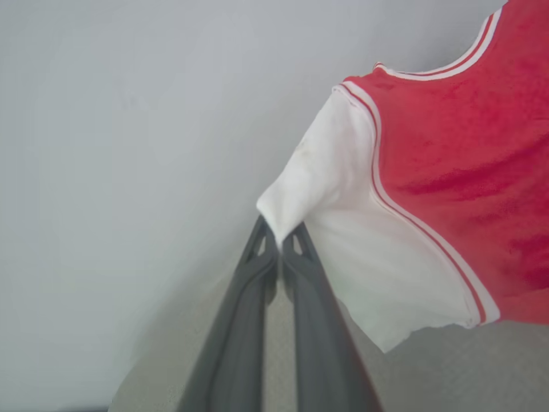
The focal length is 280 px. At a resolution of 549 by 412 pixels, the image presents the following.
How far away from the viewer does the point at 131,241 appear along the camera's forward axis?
0.534 meters

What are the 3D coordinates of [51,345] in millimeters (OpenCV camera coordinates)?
(-453, 283, 580)

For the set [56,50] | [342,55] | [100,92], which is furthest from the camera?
[342,55]

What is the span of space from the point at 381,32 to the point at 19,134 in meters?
0.591

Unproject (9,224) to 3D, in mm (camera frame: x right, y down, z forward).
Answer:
(-396, 28, 426)

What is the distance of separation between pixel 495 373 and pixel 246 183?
18.22 inches

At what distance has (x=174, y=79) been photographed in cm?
40.4

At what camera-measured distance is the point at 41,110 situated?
0.362m

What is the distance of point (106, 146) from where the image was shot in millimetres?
420

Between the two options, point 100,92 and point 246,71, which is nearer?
point 100,92

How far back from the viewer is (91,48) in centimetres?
34.7

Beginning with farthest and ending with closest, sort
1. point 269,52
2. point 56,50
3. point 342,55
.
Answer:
point 342,55, point 269,52, point 56,50

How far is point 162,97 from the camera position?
41.2cm

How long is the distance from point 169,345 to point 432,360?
36.6 centimetres

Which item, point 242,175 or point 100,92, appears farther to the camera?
point 242,175

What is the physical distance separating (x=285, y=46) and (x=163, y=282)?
534 mm

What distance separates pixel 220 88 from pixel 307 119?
0.178m

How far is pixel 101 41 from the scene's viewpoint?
0.346 metres

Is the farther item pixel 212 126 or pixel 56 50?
pixel 212 126

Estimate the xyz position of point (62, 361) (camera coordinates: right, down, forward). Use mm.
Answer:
(-410, 302, 554)

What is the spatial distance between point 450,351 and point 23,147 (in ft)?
1.870

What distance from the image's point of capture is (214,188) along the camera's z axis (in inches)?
21.30

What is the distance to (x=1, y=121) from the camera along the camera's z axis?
35.1 centimetres
